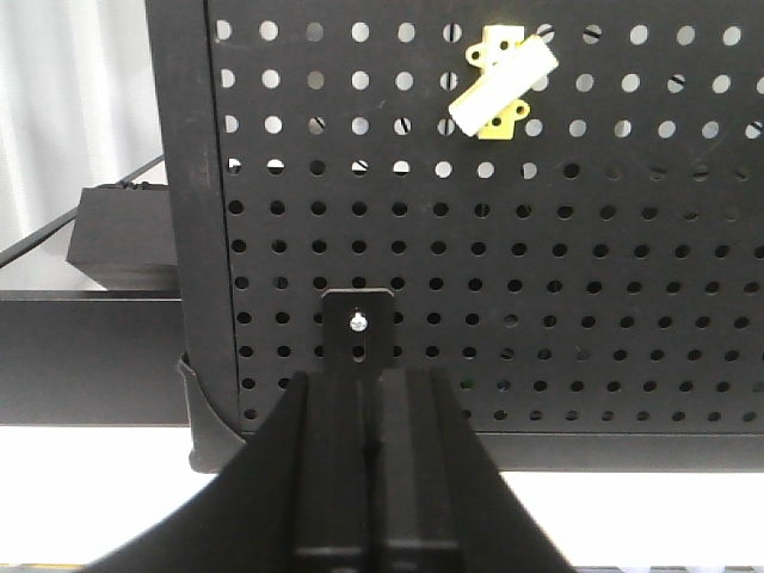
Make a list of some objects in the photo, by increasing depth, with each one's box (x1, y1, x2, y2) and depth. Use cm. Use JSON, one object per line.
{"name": "black metal bracket", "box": [87, 290, 573, 573], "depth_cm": 8.1}
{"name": "cream rectangular block", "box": [449, 36, 559, 136], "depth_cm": 19.0}
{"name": "yellow plastic part", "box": [466, 25, 530, 140], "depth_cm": 19.5}
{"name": "black perforated metal panel", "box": [208, 0, 764, 435], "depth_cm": 23.4}
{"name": "black metal bracket", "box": [177, 353, 245, 473], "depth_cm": 26.4}

